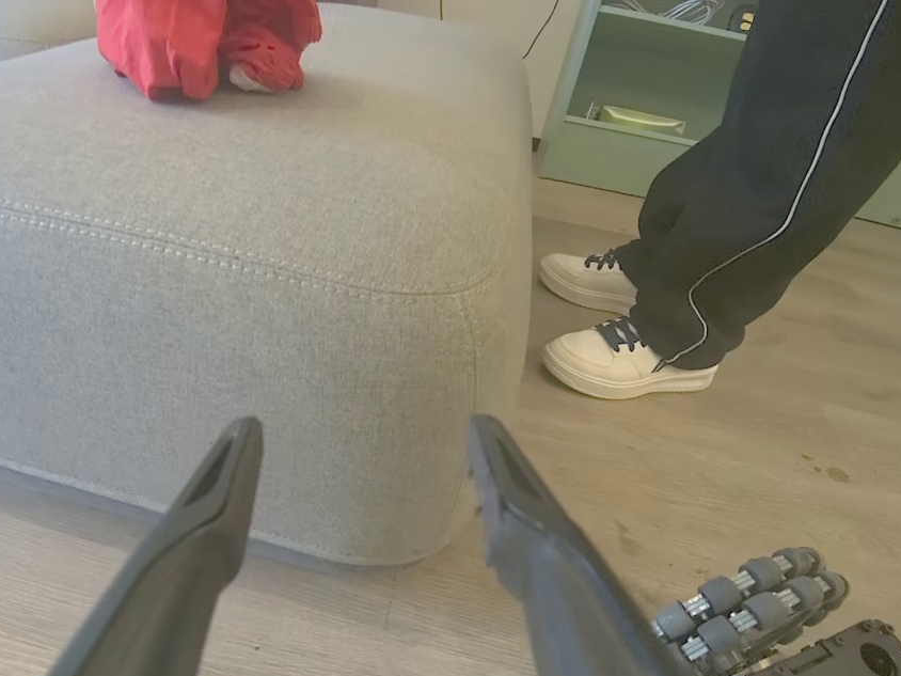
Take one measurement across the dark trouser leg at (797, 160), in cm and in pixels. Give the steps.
Physical size ≈ 16.9 cm
Opposite edges: (723, 116), (865, 200)
Size in pixels = √((865 - 723)² + (200 - 116)²) = 165 px
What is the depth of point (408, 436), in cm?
31.7
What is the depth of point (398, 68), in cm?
53.6
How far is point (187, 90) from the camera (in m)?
0.363
